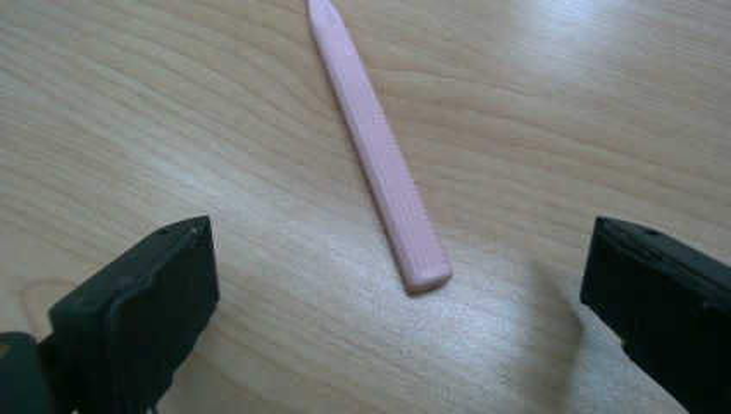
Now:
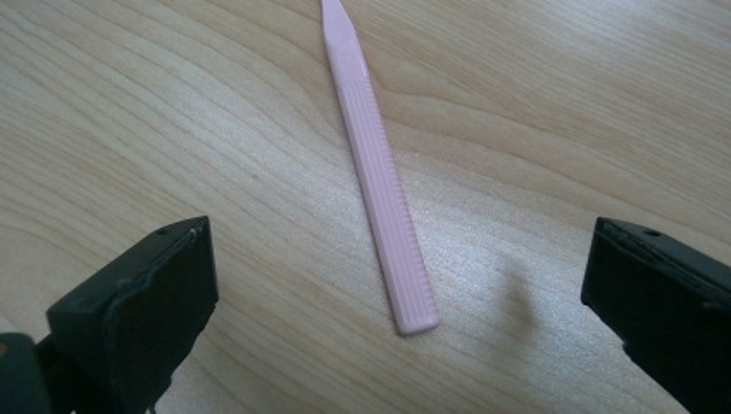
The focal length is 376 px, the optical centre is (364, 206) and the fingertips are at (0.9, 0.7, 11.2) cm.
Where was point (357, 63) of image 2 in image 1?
[345, 41]
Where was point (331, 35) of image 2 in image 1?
[318, 19]
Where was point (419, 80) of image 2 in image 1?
[406, 58]
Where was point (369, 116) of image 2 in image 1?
[361, 86]
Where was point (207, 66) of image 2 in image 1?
[194, 55]
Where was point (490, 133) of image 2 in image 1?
[480, 100]
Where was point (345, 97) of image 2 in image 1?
[335, 70]
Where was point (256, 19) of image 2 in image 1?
[242, 15]
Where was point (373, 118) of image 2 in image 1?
[365, 87]
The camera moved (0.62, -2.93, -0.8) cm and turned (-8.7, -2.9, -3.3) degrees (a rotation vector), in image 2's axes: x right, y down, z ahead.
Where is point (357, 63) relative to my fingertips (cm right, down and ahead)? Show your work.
Same point in image 1: (345, 41)
Lens distortion: small
Corrected for the turn = (345, 41) rotated by (8.7, 2.9, 3.3) degrees = (375, -33)
Parallax in y = -33 - 63 = -96 px
Pixels from centre = -33 - 206 = -239 px
Depth = (focal length * move down - pixels from centre * move ahead) / parallax = (376 * (-2.93) - (-239) * (-0.8)) / (-96) = (-1101.68 - 191.2) / (-96) = -1292.88 / (-96) = 13.5 cm
Right of the camera = (x - centre x) * depth / focal length = (357 - 364) * 13.5 / 376 = -0.3 cm
Down from the camera = (y - centre y) * depth / focal length = (63 - 206) * 13.5 / 376 = -5.1 cm
Offset = (right, down, depth) - fingertips = (-0.3, -5.1, 13.5) - (0.9, 0.7, 11.2) = (-1.2, -5.8, 2.3) cm
Between the fingers? no
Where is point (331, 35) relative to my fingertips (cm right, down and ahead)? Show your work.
Same point in image 1: (318, 19)
Lens distortion: small
Corrected for the turn = (318, 19) rotated by (8.7, 2.9, 3.3) degrees = (347, -60)
Parallax in y = -60 - 35 = -95 px
Pixels from centre = -60 - 206 = -266 px
Depth = (focal length * move down - pixels from centre * move ahead) / parallax = (376 * (-2.93) - (-266) * (-0.8)) / (-95) = (-1101.68 - 212.8) / (-95) = -1314.48 / (-95) = 13.8 cm
Right of the camera = (x - centre x) * depth / focal length = (331 - 364) * 13.8 / 376 = -1.2 cm
Down from the camera = (y - centre y) * depth / focal length = (35 - 206) * 13.8 / 376 = -6.3 cm
Offset = (right, down, depth) - fingertips = (-1.2, -6.3, 13.8) - (0.9, 0.7, 11.2) = (-2.1, -7.0, 2.6) cm
Between the fingers? no
